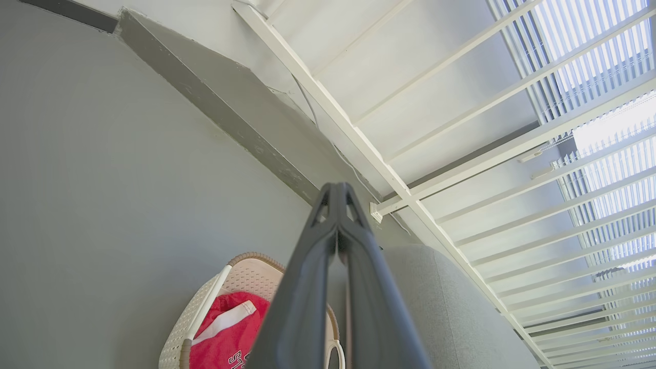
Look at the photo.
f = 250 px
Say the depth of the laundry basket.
16.2 inches

